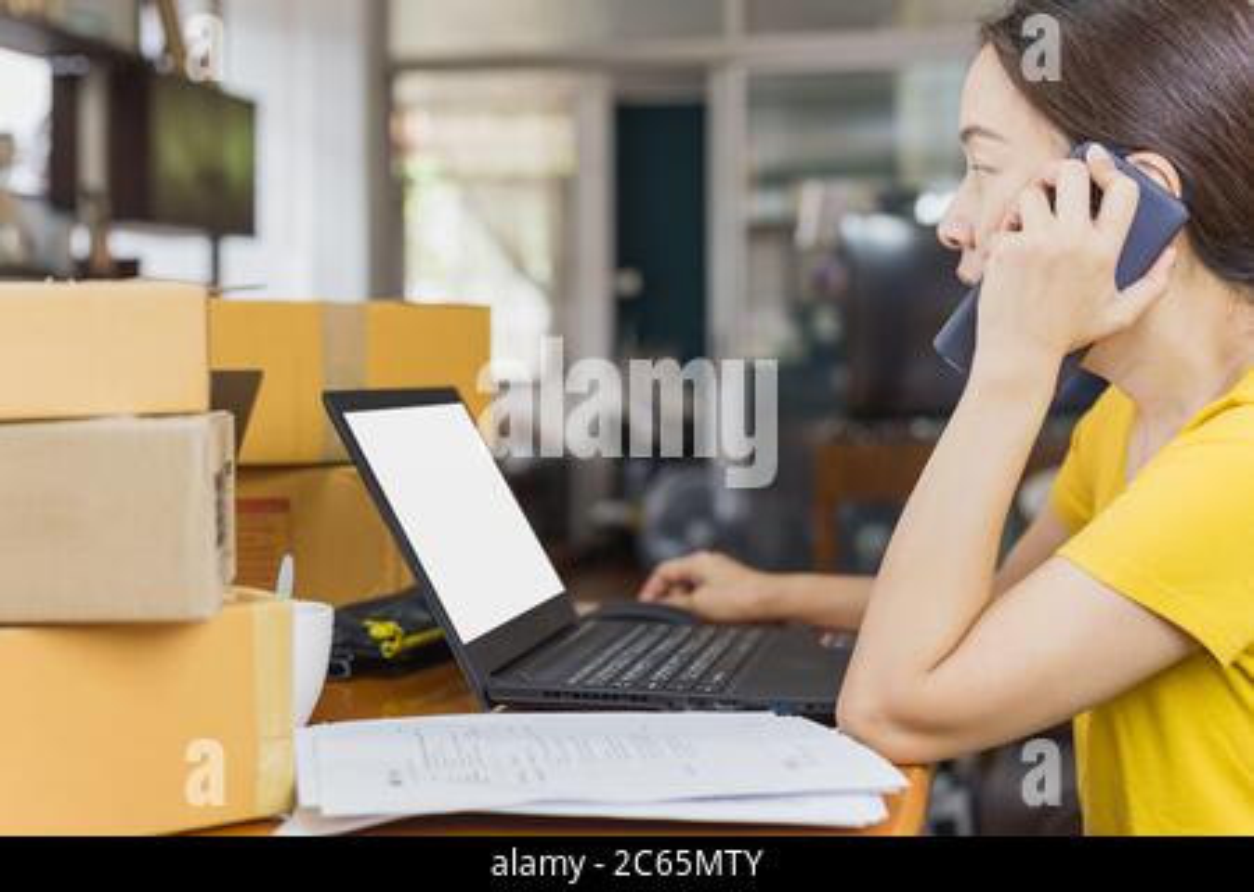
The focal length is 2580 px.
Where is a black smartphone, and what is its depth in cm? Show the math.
Pixel: (1129, 268)
Opposite edges: (946, 360), (1182, 202)
Apparent size = sqrt((1182 - 946)**2 + (360 - 202)**2) = 284 px
True size ~ 17.1 cm
Distance = focal length * true size / apparent size = 2580 * 17.1 / 284 = 155.3 cm
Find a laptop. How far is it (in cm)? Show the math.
Pixel: (533, 597)
Opposite edges: (327, 408), (829, 720)
Apparent size = sqrt((829 - 327)**2 + (720 - 408)**2) = 591 px
True size ~ 38.8 cm
Distance = focal length * true size / apparent size = 2580 * 38.8 / 591 = 169.4 cm
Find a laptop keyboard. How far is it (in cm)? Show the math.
Pixel: (647, 659)
Opposite edges: (511, 673), (756, 648)
Apparent size = sqrt((756 - 511)**2 + (673 - 648)**2) = 246 px
True size ~ 16.2 cm
Distance = focal length * true size / apparent size = 2580 * 16.2 / 246 = 169.9 cm
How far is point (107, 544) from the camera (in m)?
1.321
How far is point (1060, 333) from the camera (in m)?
1.530
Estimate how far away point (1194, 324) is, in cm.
161.3
